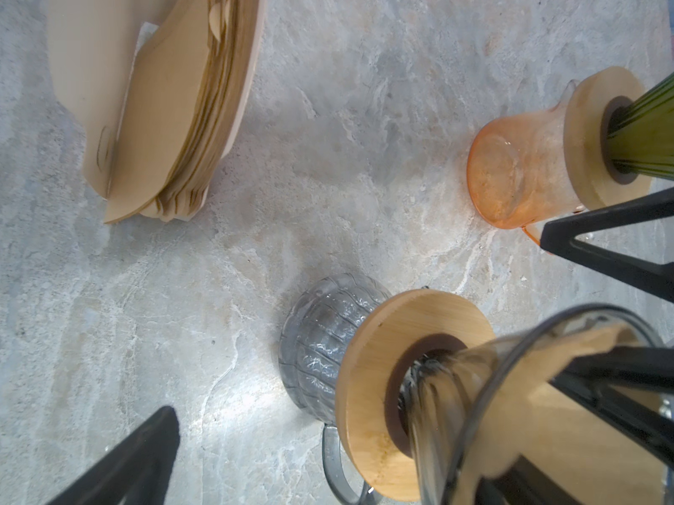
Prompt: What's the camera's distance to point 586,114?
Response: 21.1cm

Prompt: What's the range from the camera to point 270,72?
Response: 21.9cm

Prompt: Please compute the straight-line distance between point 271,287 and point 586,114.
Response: 25.2cm

